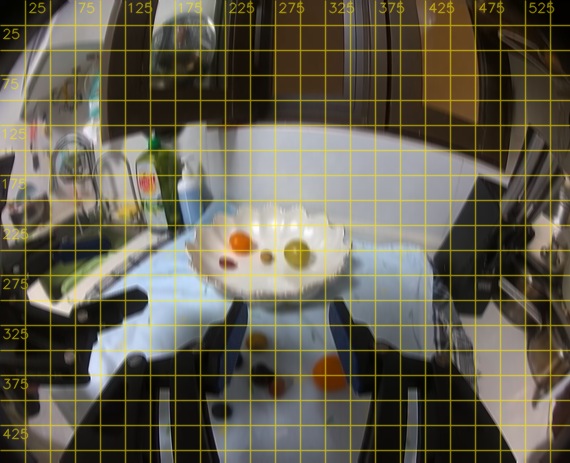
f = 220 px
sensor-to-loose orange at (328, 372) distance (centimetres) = 20
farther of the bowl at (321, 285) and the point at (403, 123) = point at (403, 123)
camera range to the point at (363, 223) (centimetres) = 47
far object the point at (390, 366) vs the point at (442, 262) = point at (442, 262)
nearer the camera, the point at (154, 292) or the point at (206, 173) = point at (154, 292)
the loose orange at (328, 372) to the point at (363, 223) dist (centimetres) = 34
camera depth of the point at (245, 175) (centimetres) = 49
